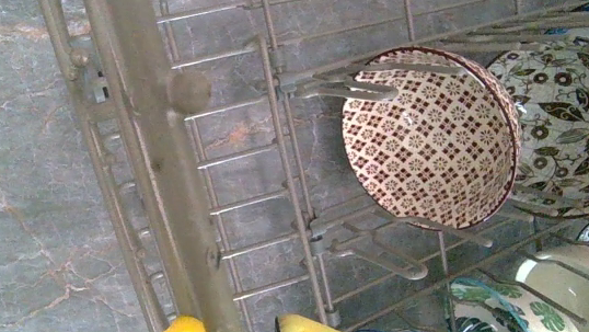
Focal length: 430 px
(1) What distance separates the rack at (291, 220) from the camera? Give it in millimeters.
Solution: 332 millimeters
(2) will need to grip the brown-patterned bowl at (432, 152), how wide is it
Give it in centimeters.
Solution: 11.2 centimeters
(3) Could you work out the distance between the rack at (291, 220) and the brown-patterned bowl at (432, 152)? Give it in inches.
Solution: 4.5 inches
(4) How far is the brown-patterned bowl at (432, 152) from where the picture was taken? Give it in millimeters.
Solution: 278 millimeters
